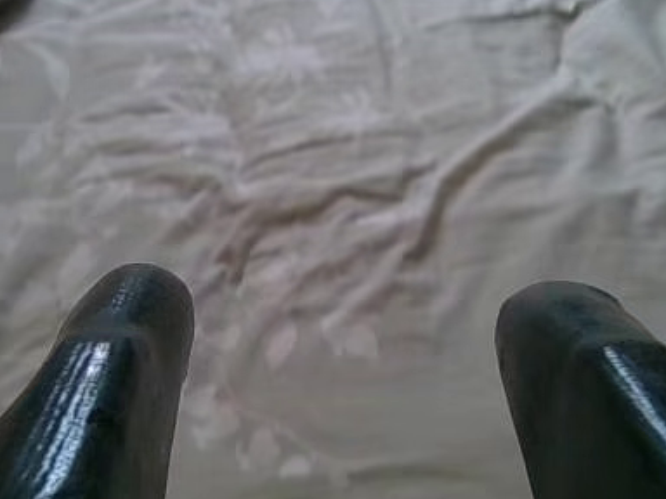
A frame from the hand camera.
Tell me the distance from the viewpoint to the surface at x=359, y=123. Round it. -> 53 centimeters
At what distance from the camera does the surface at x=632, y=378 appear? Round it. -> 7 centimeters
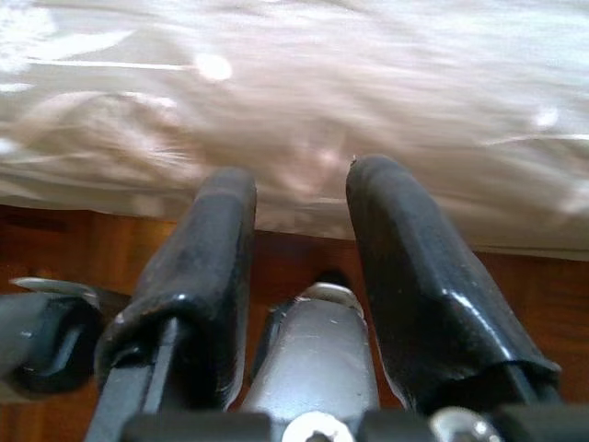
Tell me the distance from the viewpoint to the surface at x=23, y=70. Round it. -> 29 centimeters
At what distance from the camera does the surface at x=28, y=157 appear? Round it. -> 32 centimeters
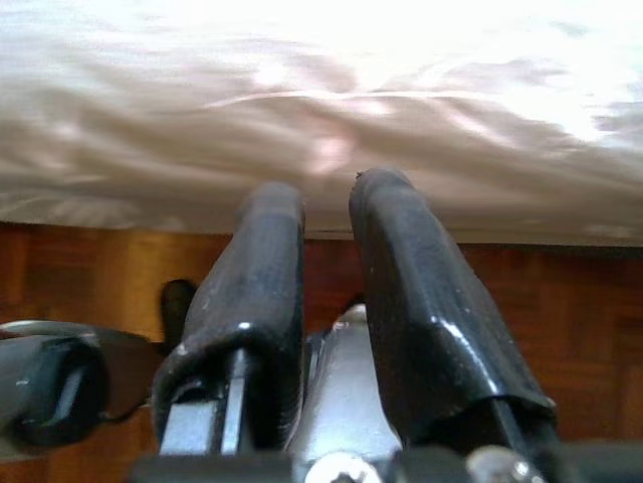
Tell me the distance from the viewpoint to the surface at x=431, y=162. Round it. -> 30 centimeters
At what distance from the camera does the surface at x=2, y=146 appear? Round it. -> 31 centimeters
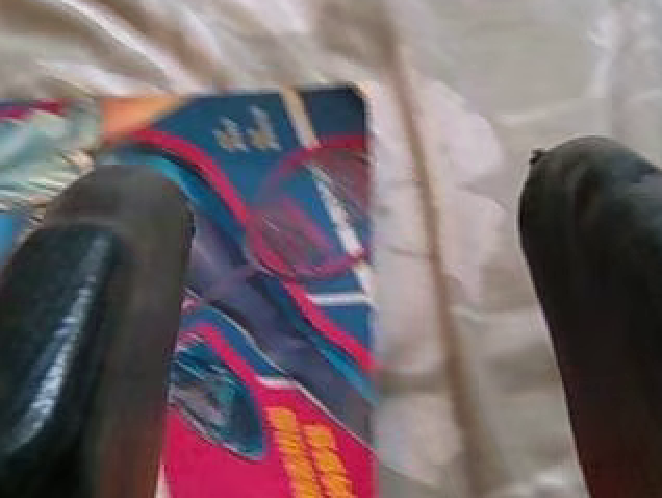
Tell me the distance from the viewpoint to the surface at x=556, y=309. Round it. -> 9 centimeters
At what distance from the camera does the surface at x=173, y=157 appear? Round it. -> 28 centimeters
